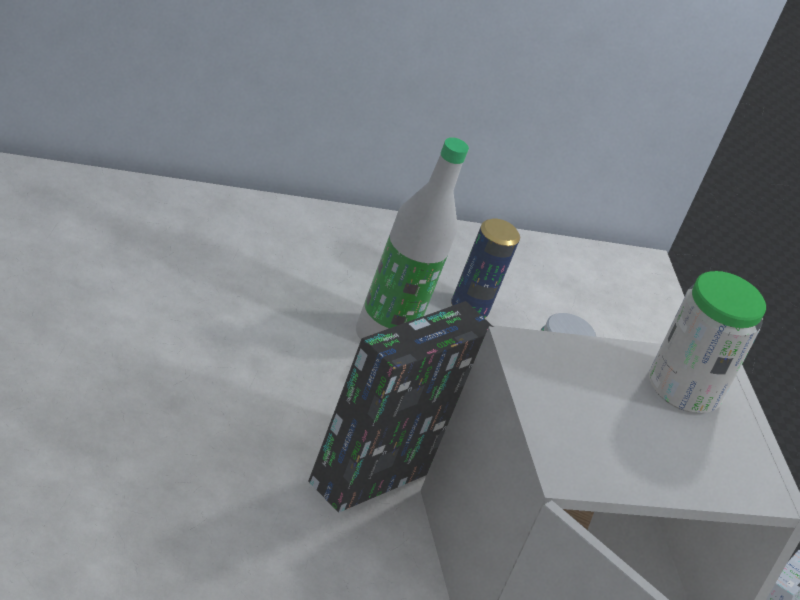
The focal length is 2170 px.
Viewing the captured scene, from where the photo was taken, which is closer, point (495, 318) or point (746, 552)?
point (746, 552)

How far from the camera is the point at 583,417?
2320mm

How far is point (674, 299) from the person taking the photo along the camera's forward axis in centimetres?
300.9

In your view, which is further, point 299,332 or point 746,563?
point 299,332

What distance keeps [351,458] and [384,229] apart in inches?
22.48

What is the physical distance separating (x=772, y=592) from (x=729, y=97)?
773 millimetres

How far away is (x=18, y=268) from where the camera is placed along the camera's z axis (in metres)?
2.642

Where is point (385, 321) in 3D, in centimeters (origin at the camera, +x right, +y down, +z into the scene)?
(-1.8, 2.7, 269.6)

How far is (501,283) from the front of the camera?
2812mm

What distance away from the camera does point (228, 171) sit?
114.38 inches

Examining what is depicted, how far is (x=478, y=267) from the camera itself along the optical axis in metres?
2.782

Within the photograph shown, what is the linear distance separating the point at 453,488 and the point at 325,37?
668mm

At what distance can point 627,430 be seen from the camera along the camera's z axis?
2325 millimetres

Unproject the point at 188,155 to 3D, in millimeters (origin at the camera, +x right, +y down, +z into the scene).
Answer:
(-280, -191, 2878)

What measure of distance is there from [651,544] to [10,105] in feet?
3.230

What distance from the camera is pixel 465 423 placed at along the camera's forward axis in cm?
243.1

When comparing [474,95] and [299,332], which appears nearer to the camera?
[299,332]
